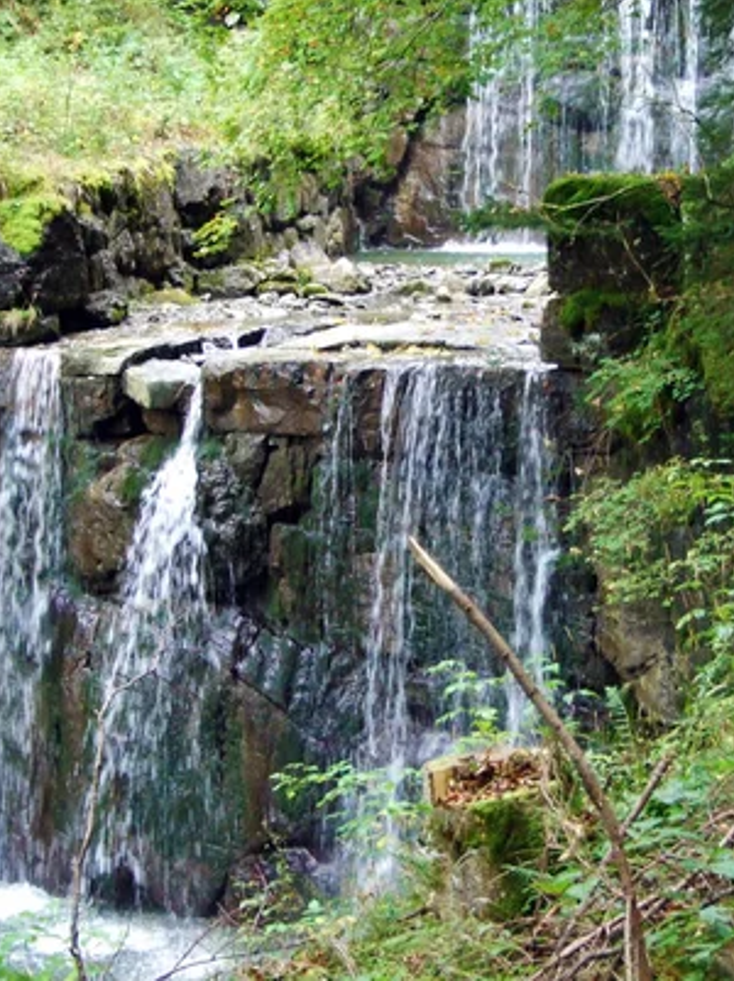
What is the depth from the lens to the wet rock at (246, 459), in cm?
912.5
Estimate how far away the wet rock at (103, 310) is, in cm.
1103.1
